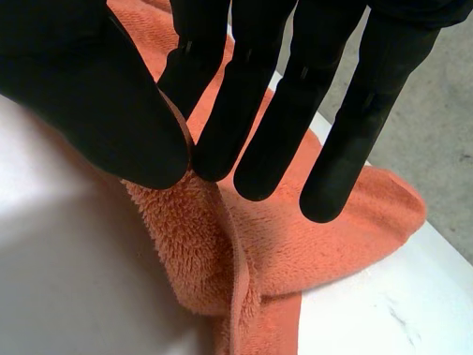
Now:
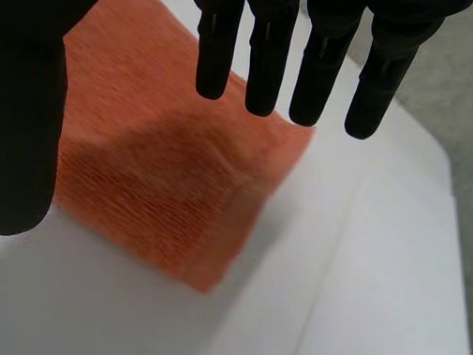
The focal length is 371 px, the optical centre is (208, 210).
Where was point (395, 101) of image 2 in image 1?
[462, 256]
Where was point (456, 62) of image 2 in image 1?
out of view
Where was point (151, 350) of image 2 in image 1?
out of view
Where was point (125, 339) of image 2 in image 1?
out of view
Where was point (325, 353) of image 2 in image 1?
out of view
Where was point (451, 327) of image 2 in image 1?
out of view
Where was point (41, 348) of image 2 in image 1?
out of view
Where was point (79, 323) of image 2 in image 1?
out of view
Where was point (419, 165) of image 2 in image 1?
out of view
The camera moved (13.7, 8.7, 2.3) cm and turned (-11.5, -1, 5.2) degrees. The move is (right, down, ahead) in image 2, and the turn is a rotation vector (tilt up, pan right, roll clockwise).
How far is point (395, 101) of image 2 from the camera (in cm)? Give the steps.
Match in image 1: (462, 256)
Lens distortion: small
Without the rotation = (462, 256) rotated by (11.5, 1, -5.2) degrees = (472, 158)
Shift in x = 472 − 395 = 77 px
Pixels from centre = 472 − 208 = 264 px
Depth = (focal length × move right − pixels from centre × move ahead) ÷ shift = (371 × 13.7 − 264 × 2.3) ÷ 77 = (5082.7 − 607.2) ÷ 77 = 4475.5 ÷ 77 = 58.1 cm
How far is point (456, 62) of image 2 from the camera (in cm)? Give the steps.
Match in image 1: out of view, so can't triangulate
Depth by eye ≈ 51.7 cm
